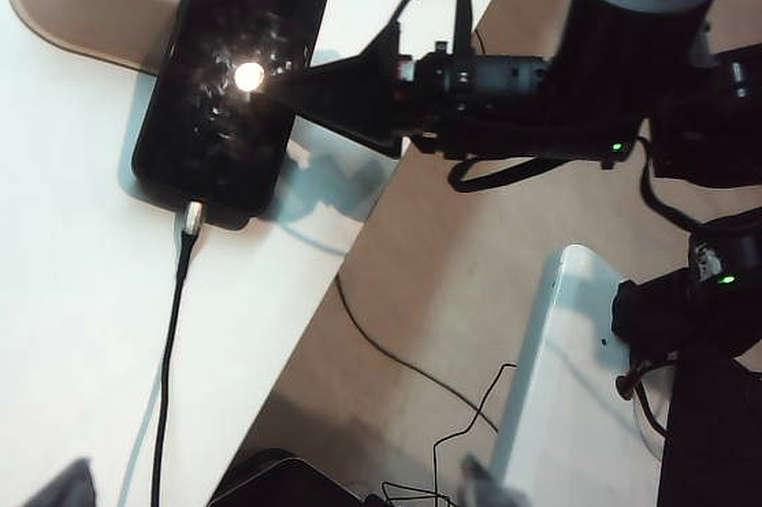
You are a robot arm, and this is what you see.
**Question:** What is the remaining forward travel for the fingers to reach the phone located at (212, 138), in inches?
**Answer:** 10.8

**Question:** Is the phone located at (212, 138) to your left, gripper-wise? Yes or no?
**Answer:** yes

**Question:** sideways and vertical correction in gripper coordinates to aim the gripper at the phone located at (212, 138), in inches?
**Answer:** 2.6 to the left, 1.9 down

